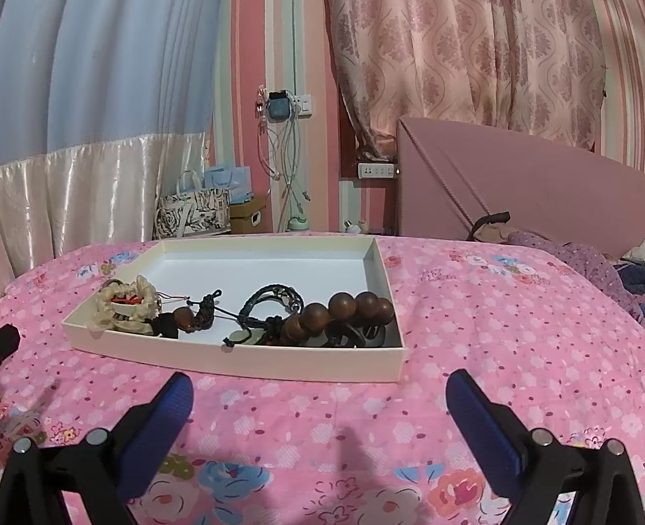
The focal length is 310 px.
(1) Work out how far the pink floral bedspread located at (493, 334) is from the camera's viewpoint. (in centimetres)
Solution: 25.7cm
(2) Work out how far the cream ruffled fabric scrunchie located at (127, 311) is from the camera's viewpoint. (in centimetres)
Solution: 25.0cm
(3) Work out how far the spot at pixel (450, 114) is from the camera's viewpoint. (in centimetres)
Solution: 111.6cm
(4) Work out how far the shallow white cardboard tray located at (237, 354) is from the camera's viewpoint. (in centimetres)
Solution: 21.5cm
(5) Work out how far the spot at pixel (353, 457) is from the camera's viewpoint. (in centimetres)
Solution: 15.8cm
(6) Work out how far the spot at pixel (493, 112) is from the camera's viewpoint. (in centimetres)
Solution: 107.2cm
